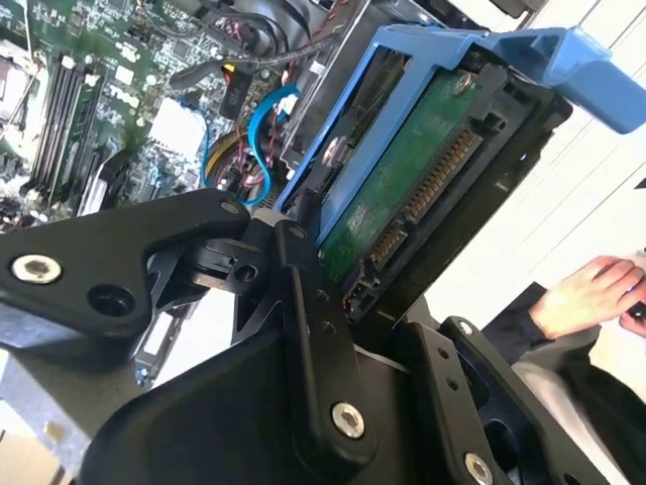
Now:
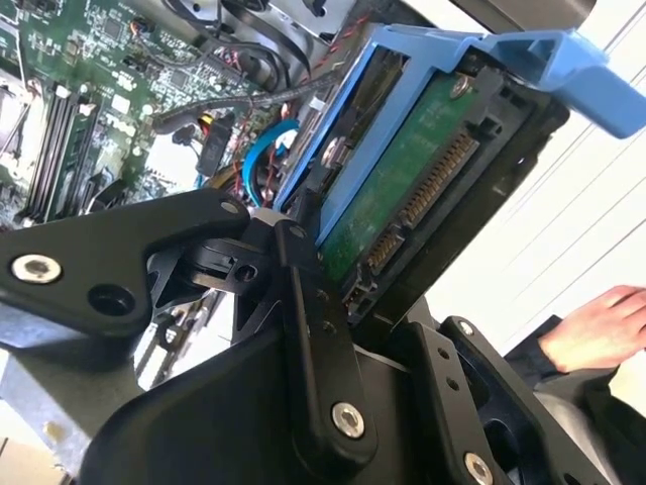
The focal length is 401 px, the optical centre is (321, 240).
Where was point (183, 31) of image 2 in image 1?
[185, 3]
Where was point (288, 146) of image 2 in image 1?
[288, 112]
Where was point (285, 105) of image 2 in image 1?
[285, 72]
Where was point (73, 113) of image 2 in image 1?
[78, 84]
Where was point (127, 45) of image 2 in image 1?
[131, 17]
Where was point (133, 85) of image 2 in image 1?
[137, 56]
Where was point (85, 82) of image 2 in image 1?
[89, 53]
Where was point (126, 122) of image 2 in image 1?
[130, 93]
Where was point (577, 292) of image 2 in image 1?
[562, 258]
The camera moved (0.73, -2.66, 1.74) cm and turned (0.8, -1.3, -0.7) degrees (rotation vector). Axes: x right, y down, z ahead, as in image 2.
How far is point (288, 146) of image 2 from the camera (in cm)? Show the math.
In image 1: (288, 112)
Lens distortion: small
Corrected for the turn = (288, 112) rotated by (-0.8, 1.3, 0.7) degrees = (299, 118)
Shift in y = 118 − 146 = -28 px
Pixels from centre = 118 − 240 = -122 px
Depth = (focal length × move down − pixels from centre × move ahead) / shift = (401 × (-2.66) − (-122) × 1.74) / (-28) = (-1066.66 − (-212.28)) / (-28) = -854.38 / (-28) = 30.5 cm
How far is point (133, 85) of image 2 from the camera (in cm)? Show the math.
In image 1: (137, 56)
Lens distortion: small
Corrected for the turn = (137, 56) rotated by (-0.8, 1.3, 0.7) degrees = (151, 62)
Shift in y = 62 − 85 = -23 px
Pixels from centre = 62 − 240 = -178 px
Depth = (focal length × move down − pixels from centre × move ahead) / shift = (401 × (-2.66) − (-178) × 1.74) / (-23) = (-1066.66 − (-309.72)) / (-23) = -756.94 / (-23) = 32.9 cm
